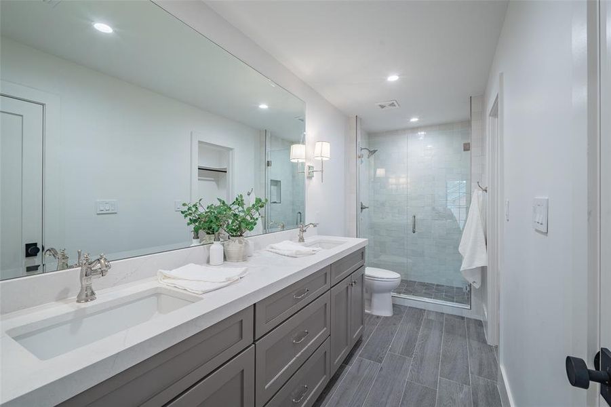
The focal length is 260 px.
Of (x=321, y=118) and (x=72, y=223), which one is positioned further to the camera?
(x=321, y=118)

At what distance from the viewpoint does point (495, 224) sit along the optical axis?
2.20 metres

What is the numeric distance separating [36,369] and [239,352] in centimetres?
57

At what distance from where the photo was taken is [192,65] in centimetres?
149

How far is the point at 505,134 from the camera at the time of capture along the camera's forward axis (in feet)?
5.08

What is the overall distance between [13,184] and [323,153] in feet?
6.83

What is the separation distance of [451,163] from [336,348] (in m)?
2.90

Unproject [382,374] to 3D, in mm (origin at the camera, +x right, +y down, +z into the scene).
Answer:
(560, 1246, 1904)

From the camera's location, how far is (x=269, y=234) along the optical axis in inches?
80.1

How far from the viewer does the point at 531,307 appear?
105cm

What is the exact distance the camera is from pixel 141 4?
4.02ft

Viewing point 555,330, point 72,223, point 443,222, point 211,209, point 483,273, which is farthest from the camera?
point 443,222

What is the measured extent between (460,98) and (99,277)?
132 inches

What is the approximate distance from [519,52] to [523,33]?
96mm

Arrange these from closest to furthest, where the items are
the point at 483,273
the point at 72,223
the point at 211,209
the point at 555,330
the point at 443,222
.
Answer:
1. the point at 555,330
2. the point at 72,223
3. the point at 211,209
4. the point at 483,273
5. the point at 443,222

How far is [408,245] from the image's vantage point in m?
3.82

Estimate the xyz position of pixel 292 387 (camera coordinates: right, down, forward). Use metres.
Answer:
(-0.06, 0.92, 1.31)

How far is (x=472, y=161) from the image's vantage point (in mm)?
2803

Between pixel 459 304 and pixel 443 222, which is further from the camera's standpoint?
pixel 443 222

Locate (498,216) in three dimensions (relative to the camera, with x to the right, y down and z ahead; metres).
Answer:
(1.40, 0.10, 1.89)

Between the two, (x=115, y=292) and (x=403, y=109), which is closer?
(x=115, y=292)

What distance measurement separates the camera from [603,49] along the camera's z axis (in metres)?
0.52

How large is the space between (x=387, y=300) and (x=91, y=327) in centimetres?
269
